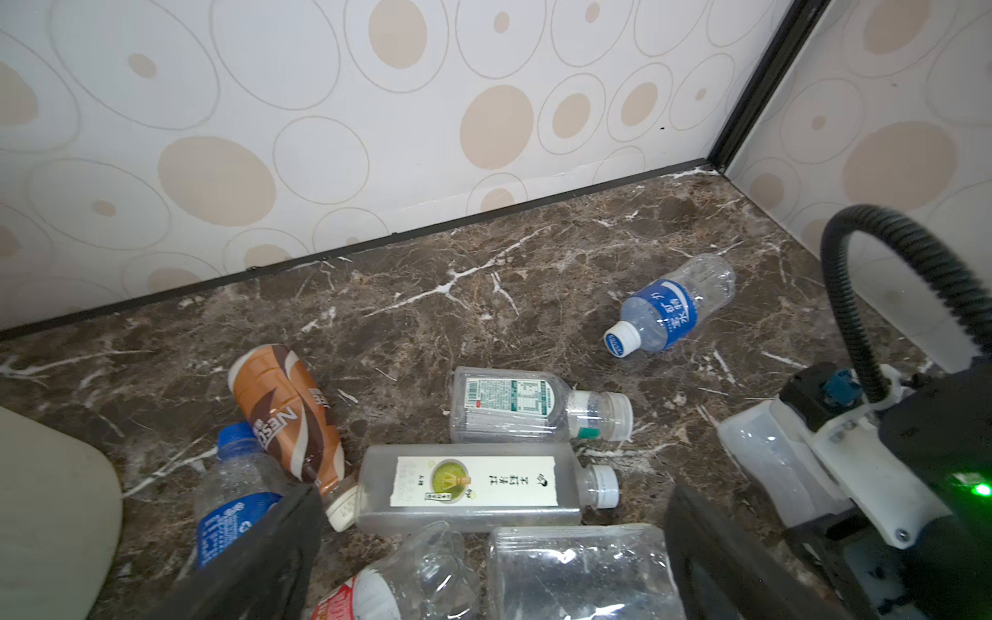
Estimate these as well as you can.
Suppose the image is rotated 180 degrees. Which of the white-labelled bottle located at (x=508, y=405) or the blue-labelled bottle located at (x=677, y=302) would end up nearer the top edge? the white-labelled bottle
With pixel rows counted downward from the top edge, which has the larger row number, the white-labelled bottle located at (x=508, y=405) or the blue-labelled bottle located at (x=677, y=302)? the white-labelled bottle
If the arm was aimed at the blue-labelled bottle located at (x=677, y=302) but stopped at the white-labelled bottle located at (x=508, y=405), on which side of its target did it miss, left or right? left
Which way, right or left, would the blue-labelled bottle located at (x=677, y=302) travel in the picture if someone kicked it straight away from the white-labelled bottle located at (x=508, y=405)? right
